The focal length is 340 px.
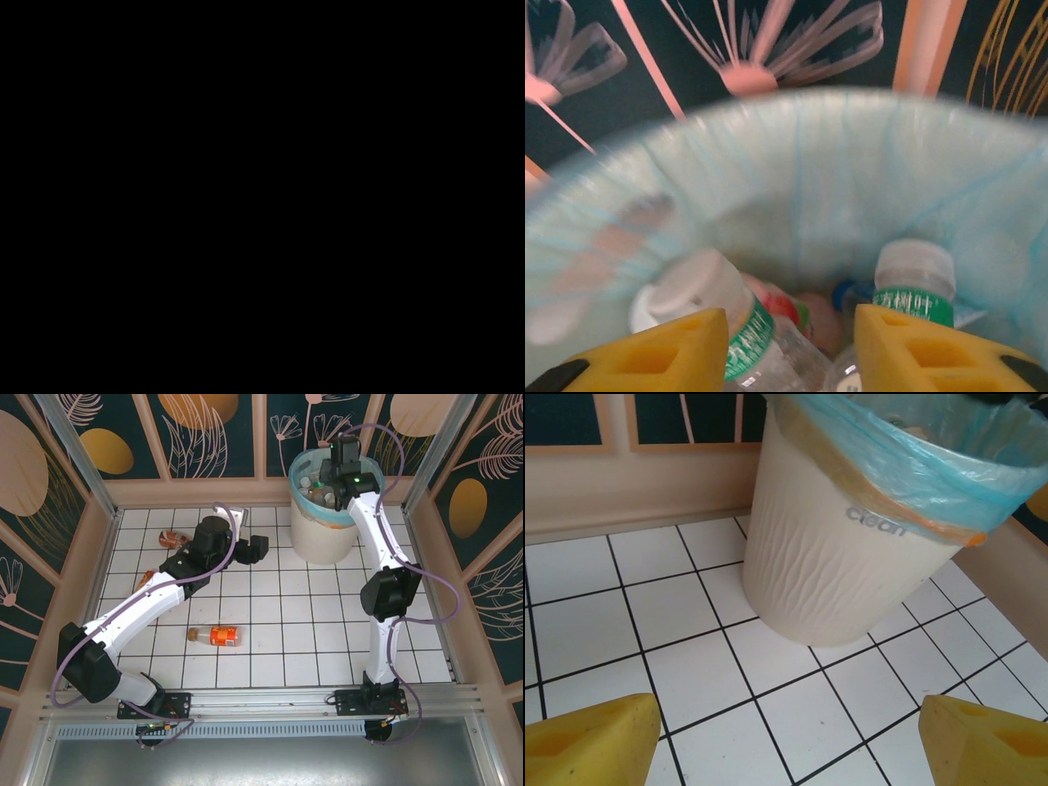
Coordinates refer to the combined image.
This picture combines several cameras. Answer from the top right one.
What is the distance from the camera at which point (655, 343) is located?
70 millimetres

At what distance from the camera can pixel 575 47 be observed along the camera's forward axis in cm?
21.0

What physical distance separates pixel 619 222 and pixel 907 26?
0.746ft

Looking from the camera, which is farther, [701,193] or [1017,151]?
[701,193]

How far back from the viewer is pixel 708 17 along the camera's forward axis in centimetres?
20.9

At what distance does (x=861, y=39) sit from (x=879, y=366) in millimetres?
227

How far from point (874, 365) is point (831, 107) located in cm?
11.5

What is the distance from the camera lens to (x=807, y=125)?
0.165 meters

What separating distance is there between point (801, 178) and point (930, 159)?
6.9 centimetres

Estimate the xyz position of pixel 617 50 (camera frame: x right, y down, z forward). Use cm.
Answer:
(-10.9, -9.4, 21.6)

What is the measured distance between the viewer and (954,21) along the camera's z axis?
0.242 m

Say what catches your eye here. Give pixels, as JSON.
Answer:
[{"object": "blue cap", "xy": [844, 292]}]

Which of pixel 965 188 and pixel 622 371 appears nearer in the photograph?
pixel 622 371

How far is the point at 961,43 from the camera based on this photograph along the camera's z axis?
25.8cm

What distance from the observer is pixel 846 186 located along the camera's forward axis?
19.5cm

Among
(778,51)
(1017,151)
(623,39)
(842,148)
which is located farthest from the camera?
(778,51)

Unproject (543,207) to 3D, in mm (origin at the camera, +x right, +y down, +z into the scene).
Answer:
(-99, 4, 135)

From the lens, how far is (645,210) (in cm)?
17.0
